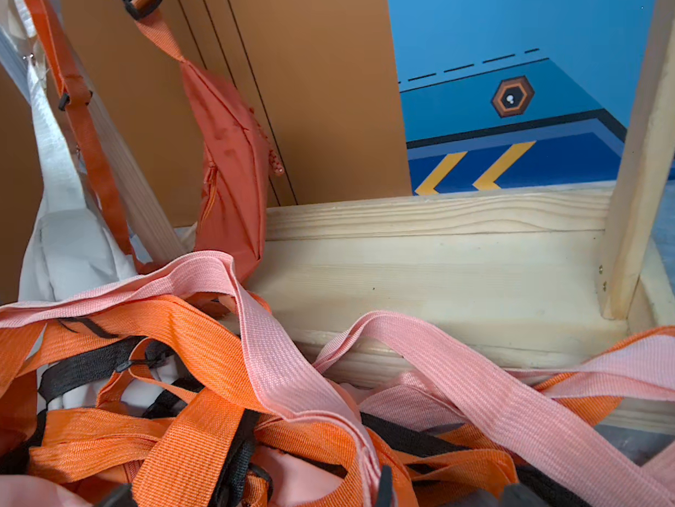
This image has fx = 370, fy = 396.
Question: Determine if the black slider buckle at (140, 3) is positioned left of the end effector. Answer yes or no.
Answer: yes

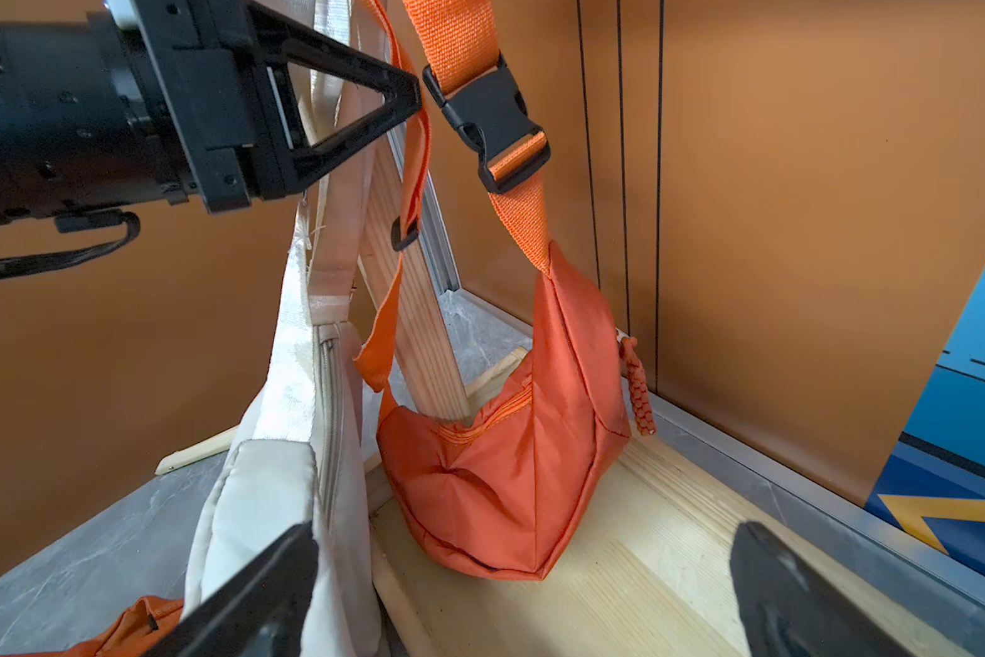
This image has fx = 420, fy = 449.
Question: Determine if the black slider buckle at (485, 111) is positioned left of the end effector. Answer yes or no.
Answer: yes

